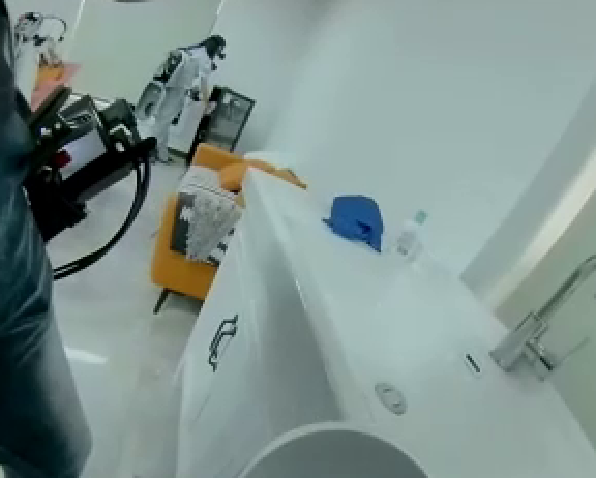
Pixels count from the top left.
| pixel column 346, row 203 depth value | 0.775 m. |
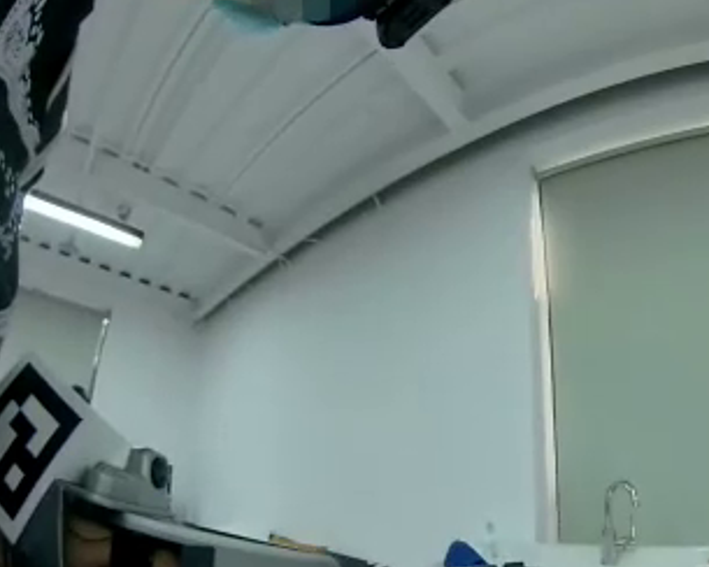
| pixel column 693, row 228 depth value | 0.991 m. |
